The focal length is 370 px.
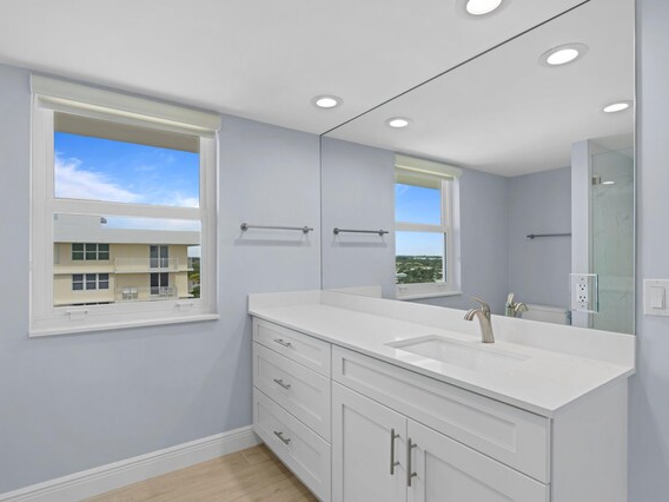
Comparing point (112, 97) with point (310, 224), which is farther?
point (310, 224)

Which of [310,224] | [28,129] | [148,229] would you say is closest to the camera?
[28,129]

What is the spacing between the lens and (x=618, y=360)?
1.30 meters

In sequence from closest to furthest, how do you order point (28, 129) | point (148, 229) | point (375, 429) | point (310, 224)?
point (375, 429) → point (28, 129) → point (148, 229) → point (310, 224)

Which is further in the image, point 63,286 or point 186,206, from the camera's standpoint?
point 186,206

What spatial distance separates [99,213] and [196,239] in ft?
1.82

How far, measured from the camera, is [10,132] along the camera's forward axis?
183 centimetres

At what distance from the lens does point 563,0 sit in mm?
1359

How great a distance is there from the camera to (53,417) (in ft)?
6.32

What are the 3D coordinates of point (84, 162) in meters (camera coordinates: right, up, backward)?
(-1.42, 0.51, -2.11)

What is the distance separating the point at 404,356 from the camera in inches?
54.1

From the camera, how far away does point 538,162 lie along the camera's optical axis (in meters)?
1.56

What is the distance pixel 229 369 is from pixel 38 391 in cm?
99

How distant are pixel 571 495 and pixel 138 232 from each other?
2344mm

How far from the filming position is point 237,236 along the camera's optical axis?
2.51 metres

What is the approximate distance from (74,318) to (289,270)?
1.32 meters

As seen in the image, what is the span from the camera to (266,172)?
2.64m

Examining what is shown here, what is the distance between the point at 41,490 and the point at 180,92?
2.23m

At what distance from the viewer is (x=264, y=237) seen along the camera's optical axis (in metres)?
2.62

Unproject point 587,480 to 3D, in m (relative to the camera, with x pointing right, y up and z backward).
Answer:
(0.72, -0.66, -1.06)

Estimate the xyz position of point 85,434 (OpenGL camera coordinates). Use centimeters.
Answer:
(-135, -99, -200)

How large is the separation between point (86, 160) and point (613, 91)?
2.54 m

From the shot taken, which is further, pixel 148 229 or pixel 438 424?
pixel 148 229
